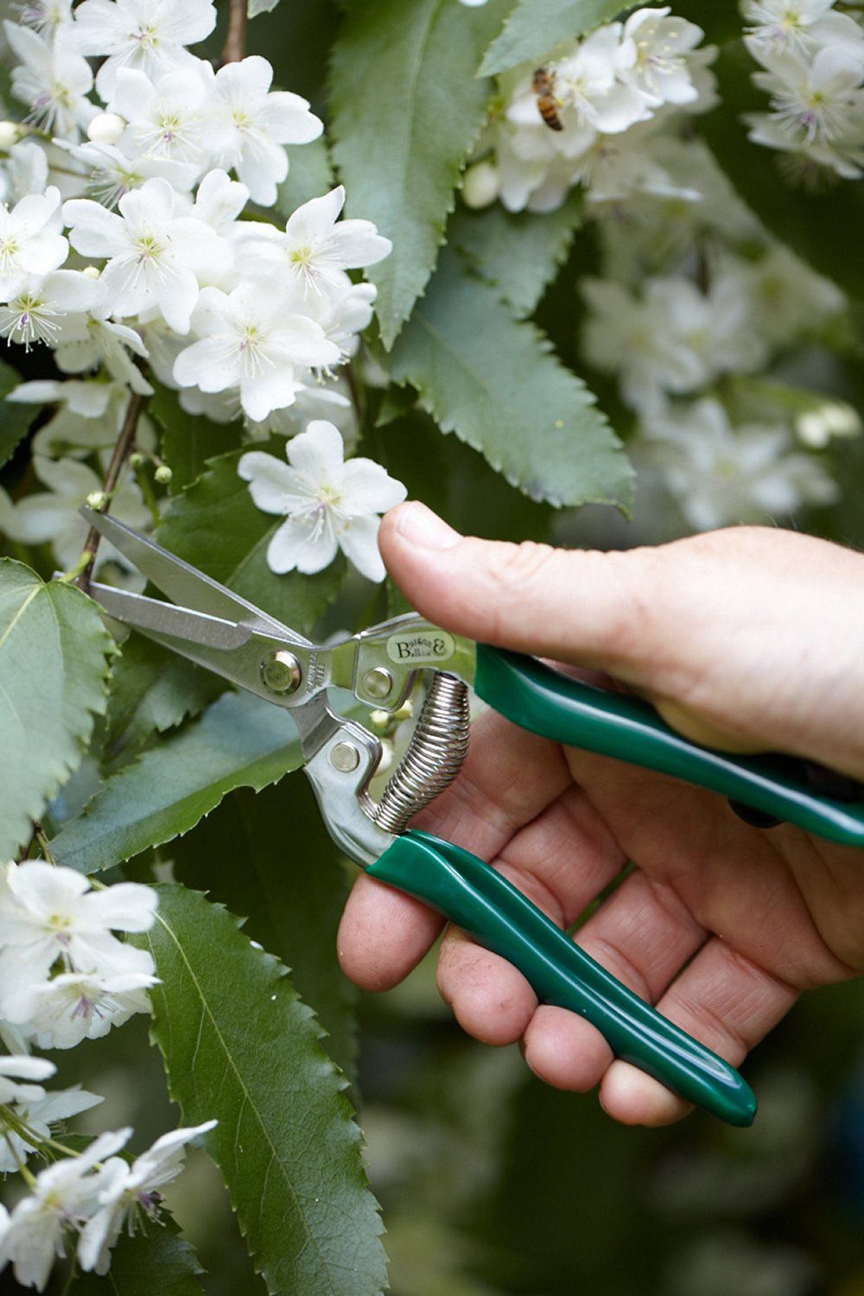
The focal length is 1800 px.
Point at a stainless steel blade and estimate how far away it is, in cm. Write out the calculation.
Pixel: (187, 580)
Edge pixels: (80, 512), (308, 647)
Apparent size = √((308 - 80)² + (647 - 512)²) = 265 px
Actual size ≈ 5.6 cm
Distance = focal length · actual size / apparent size = 1800 · 5.6 / 265 = 38.0 cm
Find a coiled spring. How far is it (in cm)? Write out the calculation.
Pixel: (428, 754)
Edge pixels: (391, 831), (461, 681)
Apparent size = √((461 - 391)² + (831 - 681)²) = 166 px
Actual size ≈ 3.4 cm
Distance = focal length · actual size / apparent size = 1800 · 3.4 / 166 = 36.9 cm
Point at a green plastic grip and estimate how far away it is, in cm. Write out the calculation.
Pixel: (561, 968)
Edge pixels: (394, 844), (752, 1116)
Apparent size = √((752 - 394)² + (1116 - 844)²) = 450 px
Actual size ≈ 9.2 cm
Distance = focal length · actual size / apparent size = 1800 · 9.2 / 450 = 36.8 cm
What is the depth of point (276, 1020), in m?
0.361
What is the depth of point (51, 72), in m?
0.387
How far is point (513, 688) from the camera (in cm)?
35.1
